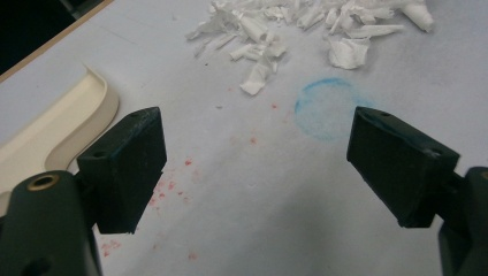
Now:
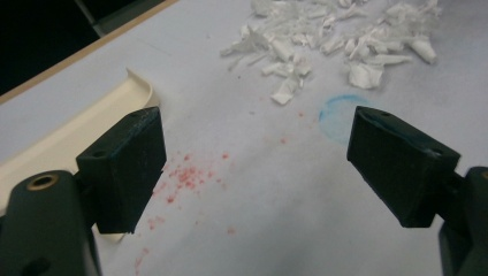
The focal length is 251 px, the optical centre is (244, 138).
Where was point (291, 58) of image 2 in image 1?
[264, 37]
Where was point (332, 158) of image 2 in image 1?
[309, 159]
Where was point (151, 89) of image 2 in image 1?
[106, 86]
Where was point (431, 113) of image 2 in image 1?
[427, 95]
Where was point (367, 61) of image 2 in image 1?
[351, 35]
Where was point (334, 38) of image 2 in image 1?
[313, 9]
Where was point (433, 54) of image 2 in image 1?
[429, 20]
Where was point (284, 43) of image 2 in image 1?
[255, 19]
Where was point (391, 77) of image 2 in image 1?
[380, 52]
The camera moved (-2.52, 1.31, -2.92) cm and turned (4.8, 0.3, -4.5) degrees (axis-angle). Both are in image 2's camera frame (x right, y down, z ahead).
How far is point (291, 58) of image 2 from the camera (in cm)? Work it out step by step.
Match in image 1: (264, 37)
Lens distortion: small
Corrected for the turn = (264, 37) rotated by (-4.8, -0.3, 4.5) degrees = (269, 62)
Parallax in x = 269 - 291 = -22 px
Pixels from centre = 269 - 244 = 25 px
Depth = (focal length × move right - pixels from centre × move ahead) / parallax = (251 × (-2.52) - 25 × (-2.92)) / (-22) = (-632.52 - (-73)) / (-22) = -559.52 / (-22) = 25.4 cm
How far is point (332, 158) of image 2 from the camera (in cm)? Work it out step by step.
Match in image 1: (309, 159)
Lens distortion: small
Corrected for the turn = (309, 159) rotated by (-4.8, -0.3, 4.5) degrees = (306, 185)
Parallax in y = 185 - 158 = 27 px
Pixels from centre = 185 - 138 = 47 px
Depth = (focal length × move down - pixels from centre × move ahead) / parallax = (251 × 1.31 - 47 × (-2.92)) / 27 = (328.81 - (-137.24)) / 27 = 466.05 / 27 = 17.3 cm
